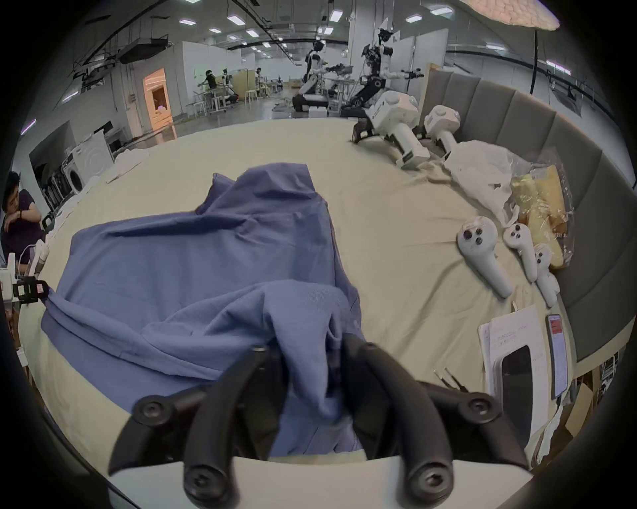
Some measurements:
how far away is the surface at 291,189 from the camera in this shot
25.8 cm
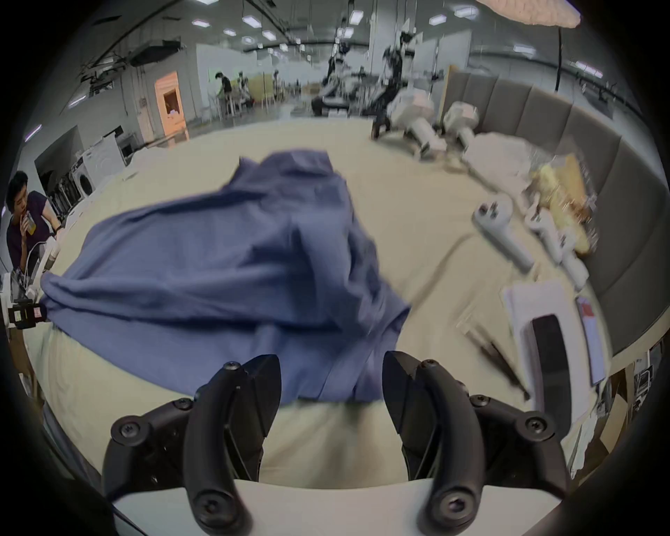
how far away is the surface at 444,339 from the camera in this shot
15.1 cm
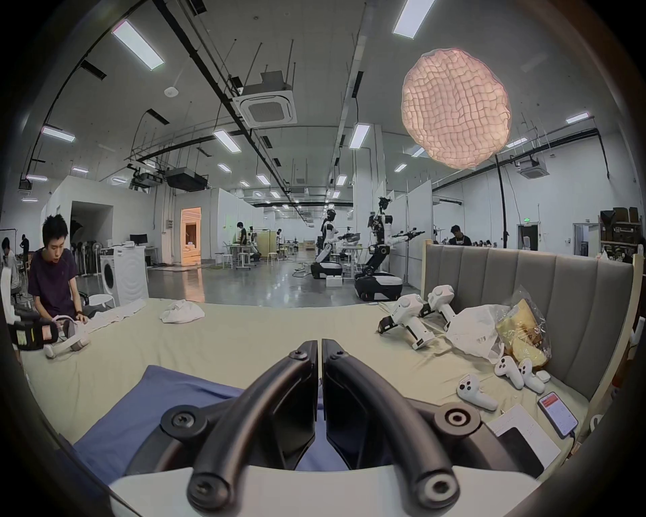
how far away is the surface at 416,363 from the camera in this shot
49.8 cm
